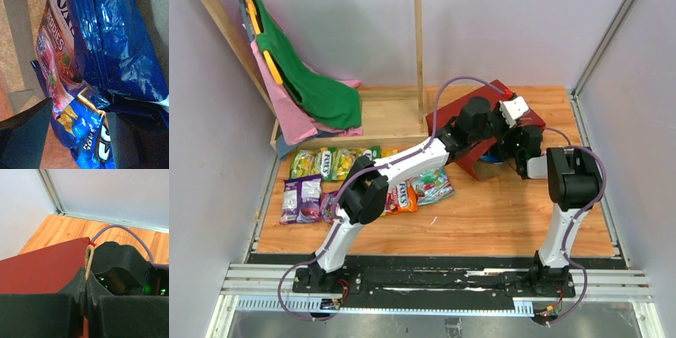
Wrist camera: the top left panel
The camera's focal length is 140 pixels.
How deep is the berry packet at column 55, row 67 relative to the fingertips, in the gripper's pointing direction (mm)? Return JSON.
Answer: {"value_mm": 34}
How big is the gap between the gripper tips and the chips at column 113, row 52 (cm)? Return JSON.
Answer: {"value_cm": 8.1}
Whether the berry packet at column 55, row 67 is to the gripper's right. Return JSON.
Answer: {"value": false}
